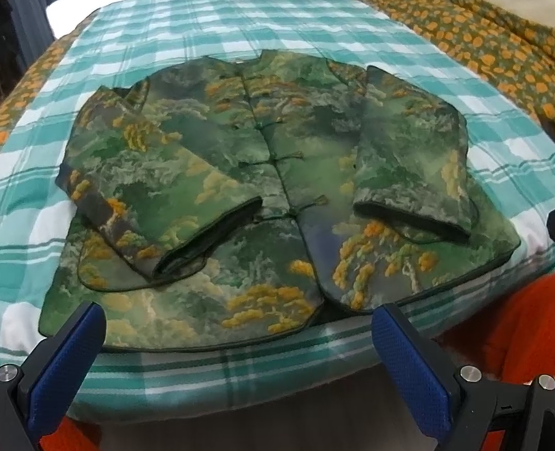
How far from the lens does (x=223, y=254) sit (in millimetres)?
304

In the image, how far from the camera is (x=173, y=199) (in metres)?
0.324

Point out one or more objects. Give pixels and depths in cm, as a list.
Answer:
- checked bed cover (218, 23): 89.5 cm
- green padded jacket (254, 193): 33.6 cm

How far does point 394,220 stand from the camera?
13.22 inches

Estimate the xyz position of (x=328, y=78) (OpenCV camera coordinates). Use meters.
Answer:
(0.105, -0.280, 0.565)

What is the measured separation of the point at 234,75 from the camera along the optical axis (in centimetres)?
58.0

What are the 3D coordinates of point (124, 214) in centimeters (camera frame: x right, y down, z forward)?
(-15.9, -1.1, 30.5)

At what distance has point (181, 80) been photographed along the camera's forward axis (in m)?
0.549

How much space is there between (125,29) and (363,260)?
1.152m

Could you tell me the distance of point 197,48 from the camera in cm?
73.5

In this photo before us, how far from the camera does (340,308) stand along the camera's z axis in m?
0.268

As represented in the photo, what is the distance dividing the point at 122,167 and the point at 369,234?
0.293 meters

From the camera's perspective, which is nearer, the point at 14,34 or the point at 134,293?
the point at 134,293

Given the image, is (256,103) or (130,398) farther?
(256,103)

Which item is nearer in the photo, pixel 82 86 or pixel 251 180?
pixel 251 180

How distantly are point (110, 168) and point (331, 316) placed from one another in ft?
0.977

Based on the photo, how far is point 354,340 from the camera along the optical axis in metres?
0.293

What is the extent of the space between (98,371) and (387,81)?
58.8 cm
